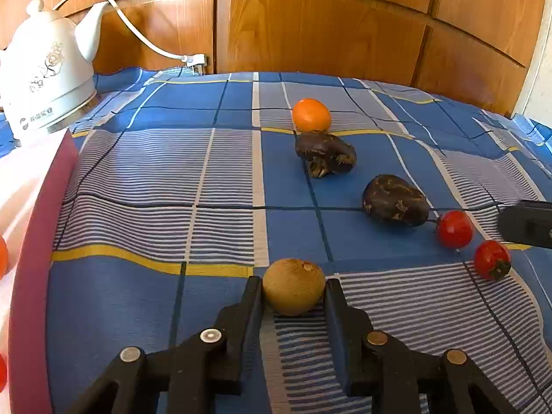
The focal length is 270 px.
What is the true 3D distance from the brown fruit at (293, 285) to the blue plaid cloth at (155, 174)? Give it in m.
0.136 m
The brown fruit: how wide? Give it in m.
0.026 m
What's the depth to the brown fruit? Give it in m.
0.106 m
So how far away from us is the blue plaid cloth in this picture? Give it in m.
0.176 m
